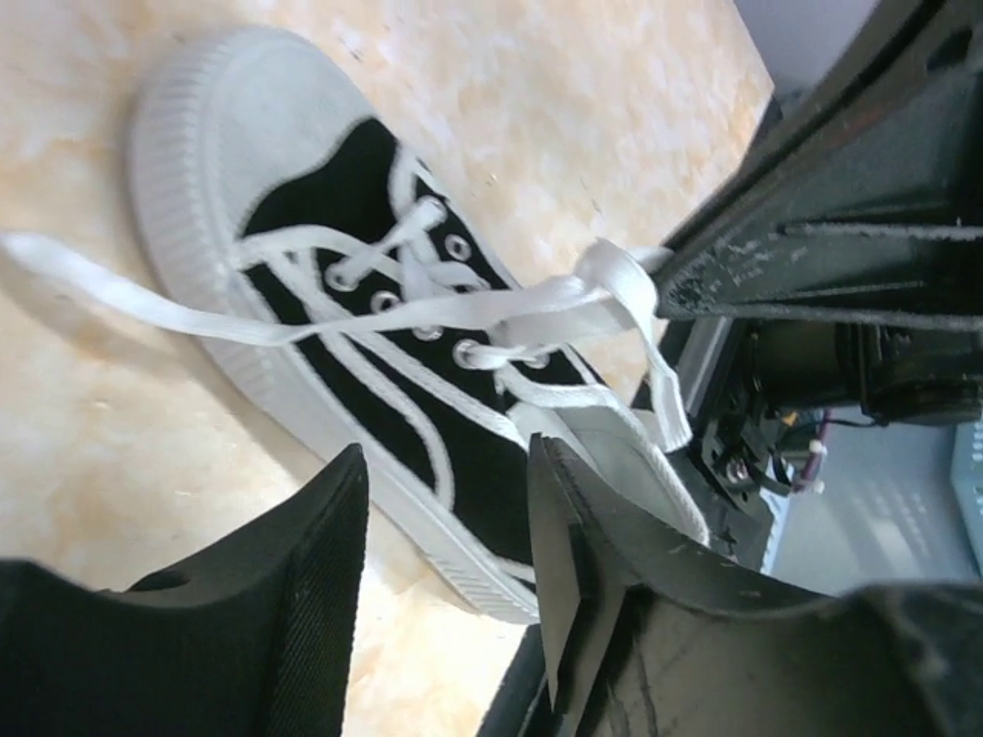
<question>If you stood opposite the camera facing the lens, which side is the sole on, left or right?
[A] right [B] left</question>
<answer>[A] right</answer>
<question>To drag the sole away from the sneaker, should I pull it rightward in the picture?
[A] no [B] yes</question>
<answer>[A] no</answer>
